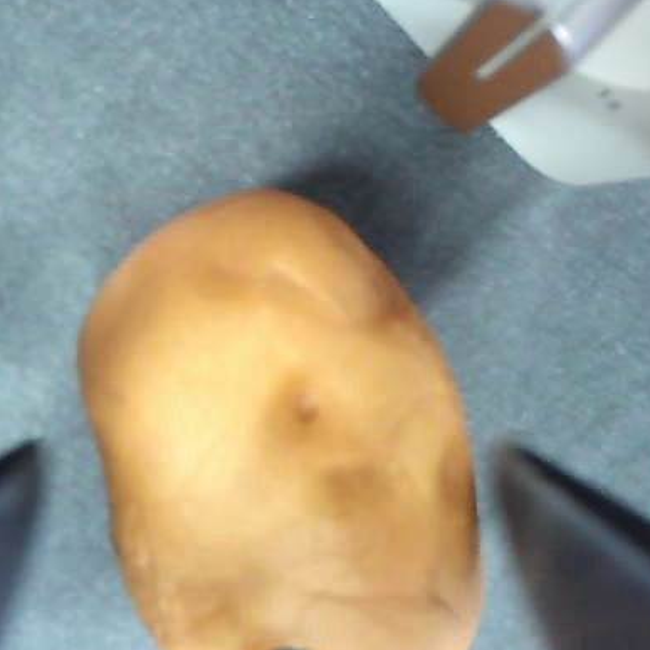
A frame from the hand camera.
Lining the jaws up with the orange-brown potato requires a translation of 1 millimetre to the right and 20 millimetres up.
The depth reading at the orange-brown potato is 103 millimetres.
